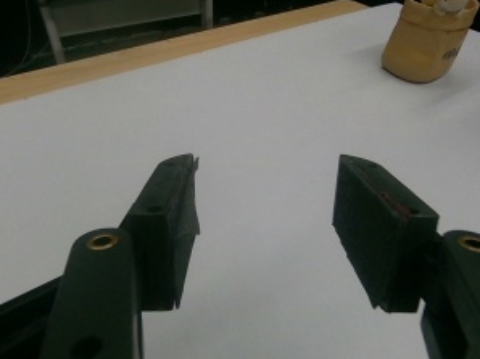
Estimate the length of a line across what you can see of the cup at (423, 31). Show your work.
Physical size ≈ 7.3 cm
Edges: (399, 20), (460, 49)
Apparent size = √((460 − 399)² + (49 − 20)²) = 68 px
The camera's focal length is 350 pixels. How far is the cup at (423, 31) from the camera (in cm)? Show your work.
Depth = focal length × physical size / apparent size = 350 × 7.3 / 68 = 37.6 cm
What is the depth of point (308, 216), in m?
0.247
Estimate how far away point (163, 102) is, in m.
0.348
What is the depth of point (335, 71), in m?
0.409
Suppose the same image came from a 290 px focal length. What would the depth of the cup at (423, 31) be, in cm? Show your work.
Depth = focal length × physical size / apparent size = 290 × 7.3 / 68 = 31.1 cm
